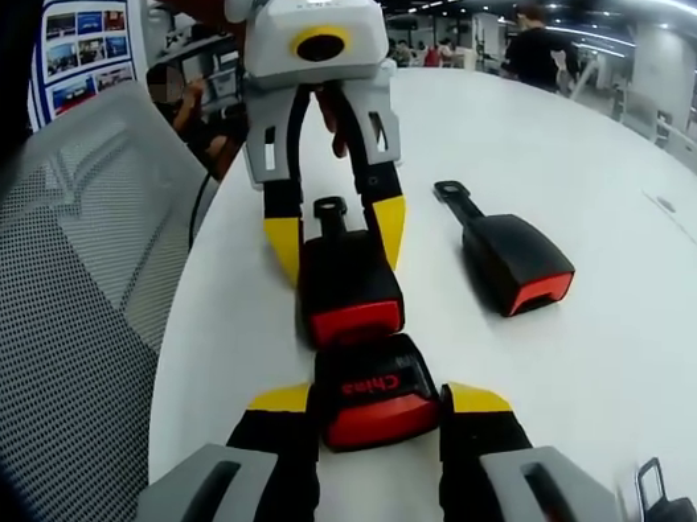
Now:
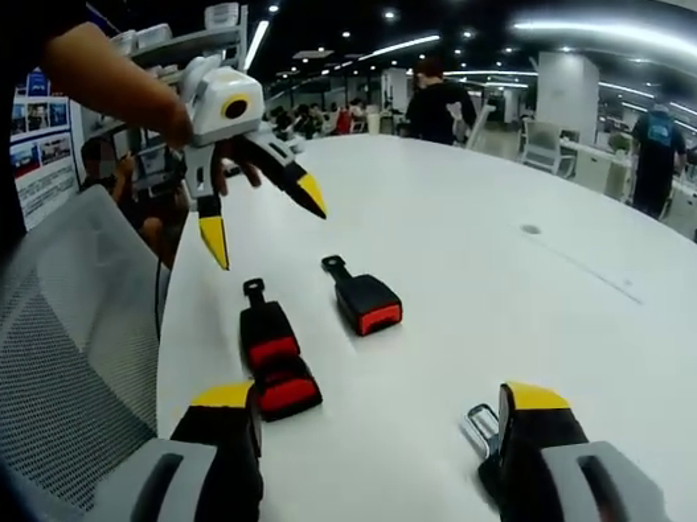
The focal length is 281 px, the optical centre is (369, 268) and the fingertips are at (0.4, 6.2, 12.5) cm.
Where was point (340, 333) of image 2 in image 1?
[469, 300]
